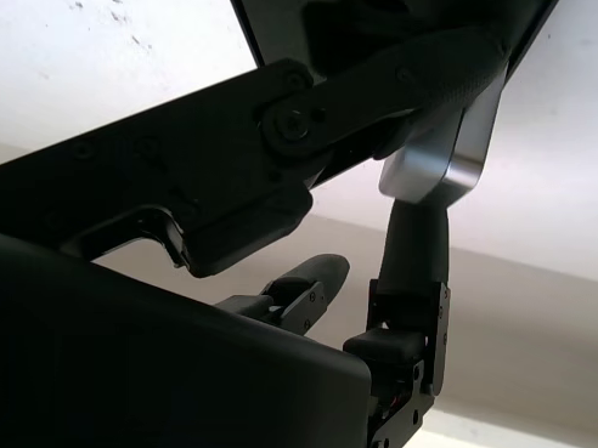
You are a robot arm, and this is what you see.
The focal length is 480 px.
The surface at [485, 386] lies at roughly 63 centimeters from the camera.
The camera is separated from the surface at [79, 97] by 39 centimeters.
The surface at [460, 414] sits 63 centimeters from the camera.
The surface at [455, 387] appears at a camera distance of 64 centimeters.
The picture puts the surface at [569, 90] at a depth of 19 centimeters.
The range from the camera to the surface at [506, 134] is 24 centimeters.
